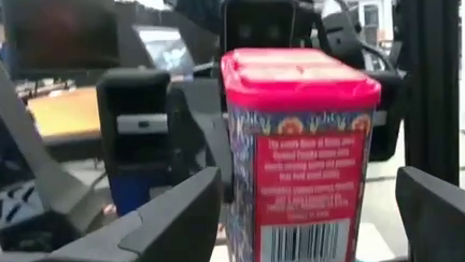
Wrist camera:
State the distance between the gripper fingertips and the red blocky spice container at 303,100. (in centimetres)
~2.6 centimetres
